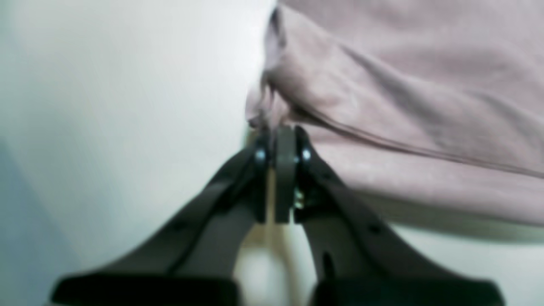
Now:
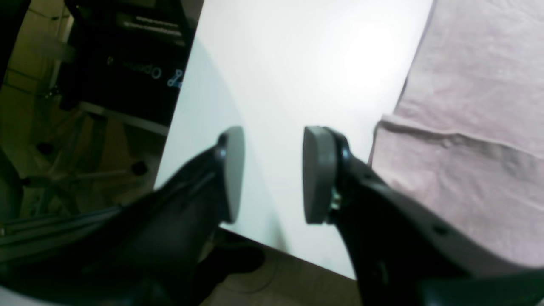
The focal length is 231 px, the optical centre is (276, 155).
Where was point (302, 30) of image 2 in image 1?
[131, 39]
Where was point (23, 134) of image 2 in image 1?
out of view
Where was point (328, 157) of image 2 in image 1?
moved
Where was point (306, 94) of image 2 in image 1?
[151, 137]
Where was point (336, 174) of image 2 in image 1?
on the gripper
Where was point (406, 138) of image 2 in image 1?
hidden
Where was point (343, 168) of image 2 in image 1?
on the gripper
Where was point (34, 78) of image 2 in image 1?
out of view
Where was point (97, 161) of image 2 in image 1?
out of view
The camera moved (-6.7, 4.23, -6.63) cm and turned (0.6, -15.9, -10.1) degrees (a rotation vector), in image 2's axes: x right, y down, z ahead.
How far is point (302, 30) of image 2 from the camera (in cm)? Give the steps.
Same point in image 1: (131, 39)
Lens distortion: small
With the camera's turn undone = (131, 39) rotated by (-0.6, 15.9, 10.1) degrees = (228, 39)
Shift in x = 228 − 302 = -74 px
Pixels from centre = 228 − 276 = -48 px
Depth = (focal length × move right − pixels from centre × move ahead) ÷ shift = (231 × (-6.7) − (-48) × (-6.63)) ÷ (-74) = (-1547.7 − 318.24) ÷ (-74) = -1865.94 ÷ (-74) = 25.2 cm
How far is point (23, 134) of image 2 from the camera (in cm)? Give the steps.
Same point in image 1: out of view, so can't triangulate
Estimated depth ≈ 149.5 cm
